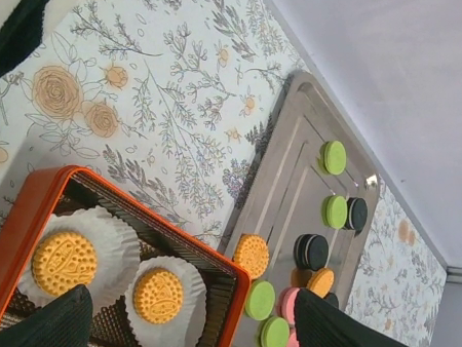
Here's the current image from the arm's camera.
Q: my fingertips and the metal tray near x=280, y=215: how far apart?
A: 15.3 inches
